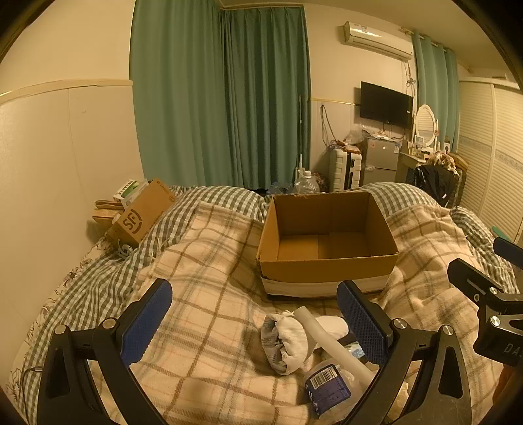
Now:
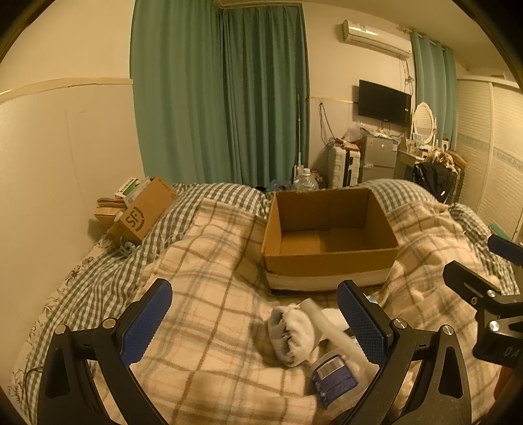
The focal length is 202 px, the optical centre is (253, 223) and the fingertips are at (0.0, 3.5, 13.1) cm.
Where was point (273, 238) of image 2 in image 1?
[269, 242]
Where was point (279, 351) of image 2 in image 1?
[271, 359]
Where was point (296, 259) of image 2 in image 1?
[292, 264]
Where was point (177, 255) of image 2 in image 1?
[172, 259]
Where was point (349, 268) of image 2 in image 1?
[348, 274]
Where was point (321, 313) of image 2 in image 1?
[315, 321]
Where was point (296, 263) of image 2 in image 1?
[292, 269]
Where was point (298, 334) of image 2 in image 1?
[290, 342]
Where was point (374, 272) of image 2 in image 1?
[372, 278]
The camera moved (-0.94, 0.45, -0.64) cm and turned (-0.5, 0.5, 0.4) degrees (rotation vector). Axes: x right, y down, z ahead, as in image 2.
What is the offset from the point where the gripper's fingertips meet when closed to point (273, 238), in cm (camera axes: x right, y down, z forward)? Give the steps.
Match in image 1: (269, 242)
Lens distortion: small
Without the rotation = (269, 242) rotated by (0.5, -0.5, -0.4) degrees = (267, 240)
Shift in x = 267 − 273 = -6 px, too small to triangulate
Depth by eye ≈ 37.7 cm
Right of the camera ≈ 3.6 cm
Down from the camera ≈ 2.7 cm
Offset = (right, down, depth) − fingertips = (3.6, 2.7, 37.7) − (0.0, 3.5, 13.1) = (3.6, -0.8, 24.6) cm
Between the fingers? no
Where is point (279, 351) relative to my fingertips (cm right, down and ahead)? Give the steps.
Match in image 1: (271, 359)
Lens distortion: too large to triangulate
Depth by eye ≈ 20.0 cm
Right of the camera ≈ 3.0 cm
Down from the camera ≈ 14.9 cm
Offset = (right, down, depth) − fingertips = (3.0, 14.9, 20.0) − (0.0, 3.5, 13.1) = (3.0, 11.4, 6.9) cm
Between the fingers? no
